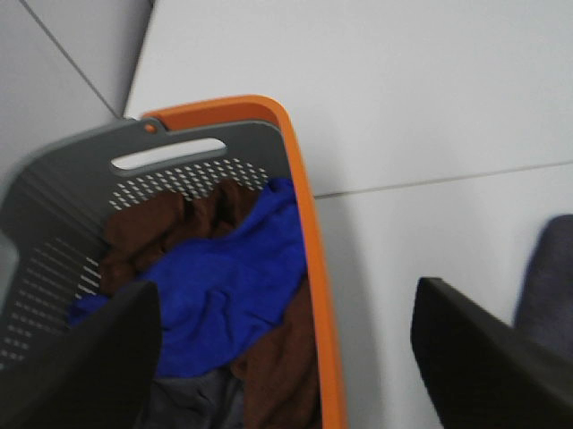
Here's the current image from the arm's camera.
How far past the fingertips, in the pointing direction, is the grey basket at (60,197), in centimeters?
30.7 cm
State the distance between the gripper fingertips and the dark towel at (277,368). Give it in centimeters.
26.5 cm
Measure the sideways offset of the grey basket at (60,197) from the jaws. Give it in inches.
8.4 in to the left
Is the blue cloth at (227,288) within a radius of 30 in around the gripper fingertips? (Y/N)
Y
